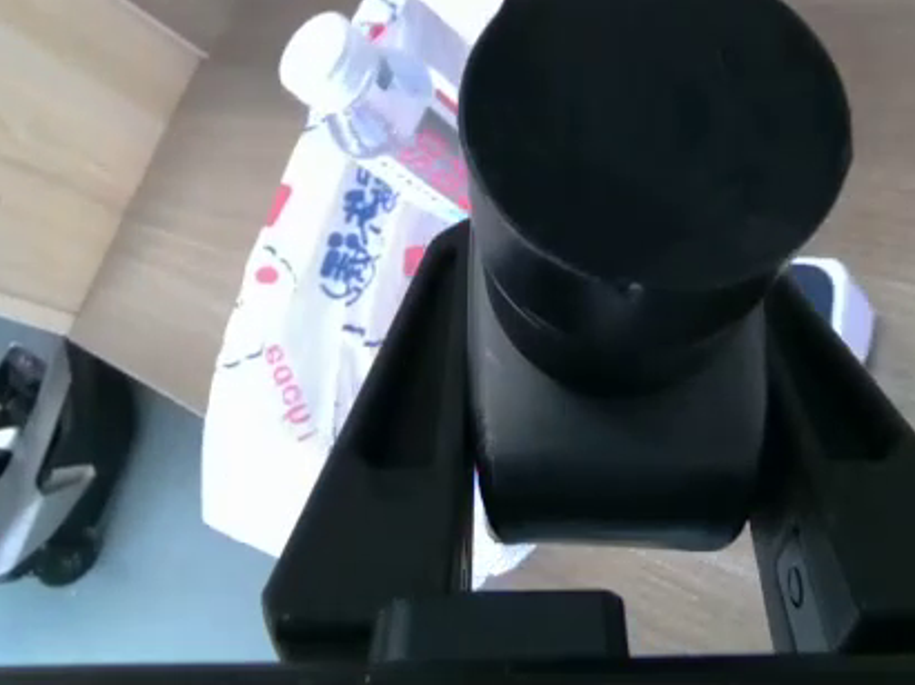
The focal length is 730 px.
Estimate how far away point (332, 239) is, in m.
0.432
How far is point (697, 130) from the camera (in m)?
0.060
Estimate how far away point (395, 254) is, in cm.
48.8
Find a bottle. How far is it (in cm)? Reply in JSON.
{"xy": [363, 87], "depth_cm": 31.6}
